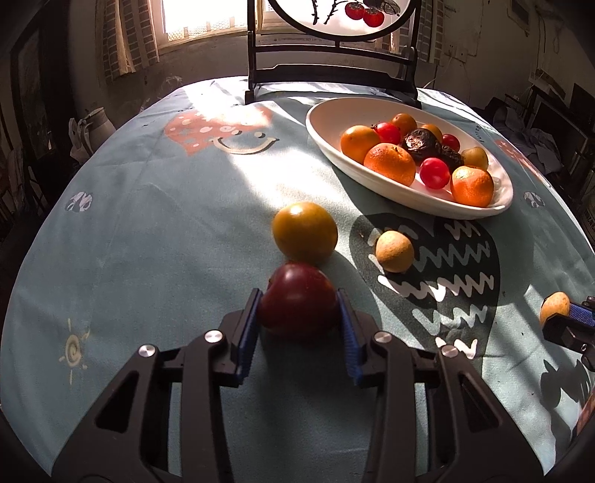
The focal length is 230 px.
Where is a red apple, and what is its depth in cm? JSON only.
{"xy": [298, 307], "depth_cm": 9.2}
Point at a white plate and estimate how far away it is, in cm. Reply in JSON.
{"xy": [327, 119], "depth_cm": 25.1}
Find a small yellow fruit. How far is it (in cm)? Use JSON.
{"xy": [395, 253], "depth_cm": 13.1}
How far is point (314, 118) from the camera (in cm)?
23.0
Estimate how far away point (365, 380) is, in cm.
6.3
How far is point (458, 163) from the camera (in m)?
0.199
